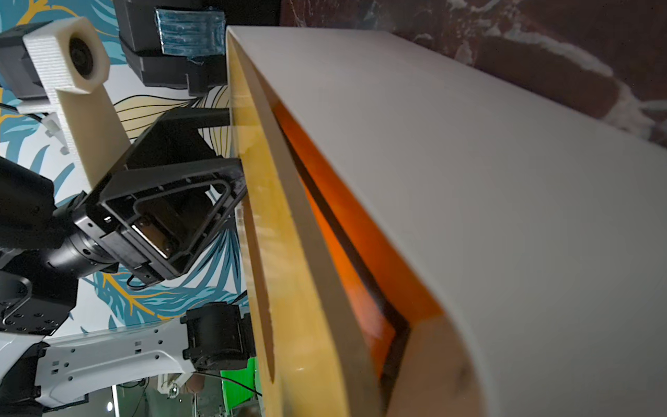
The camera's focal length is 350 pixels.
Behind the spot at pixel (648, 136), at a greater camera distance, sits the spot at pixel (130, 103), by 479 mm.
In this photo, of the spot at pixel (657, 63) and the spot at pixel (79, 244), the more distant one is the spot at pixel (79, 244).
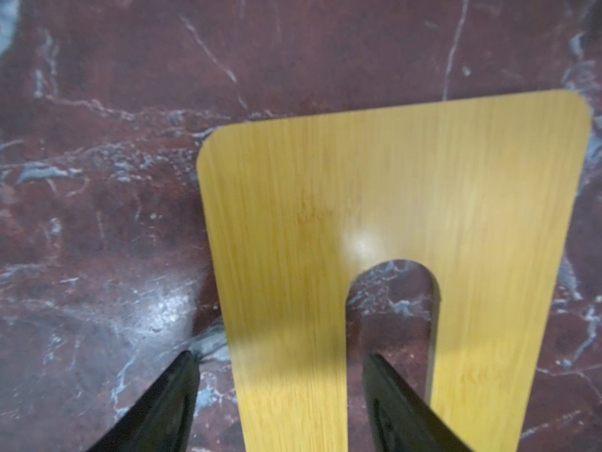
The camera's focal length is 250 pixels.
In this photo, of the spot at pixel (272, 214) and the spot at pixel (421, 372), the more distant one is the spot at pixel (421, 372).
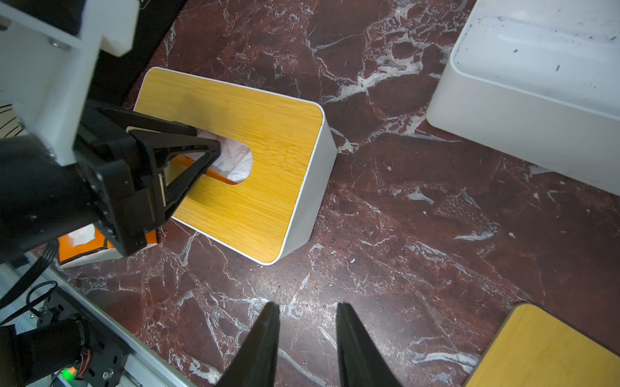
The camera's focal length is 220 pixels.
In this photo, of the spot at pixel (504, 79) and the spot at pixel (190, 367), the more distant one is the spot at pixel (190, 367).
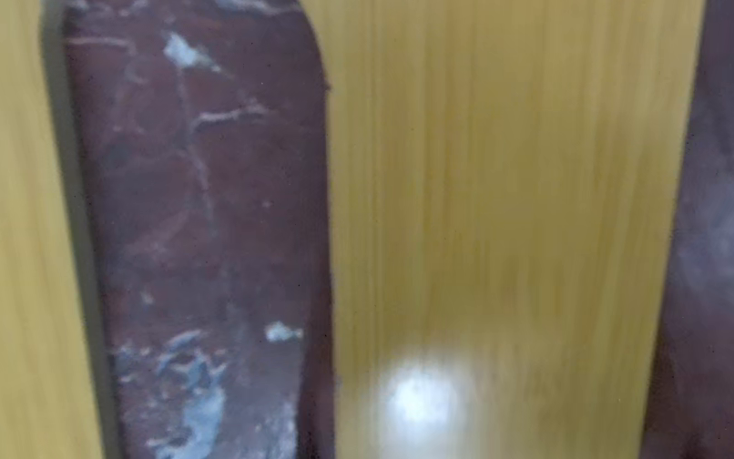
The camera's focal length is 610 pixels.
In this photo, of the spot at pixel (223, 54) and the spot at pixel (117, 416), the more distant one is the spot at pixel (117, 416).
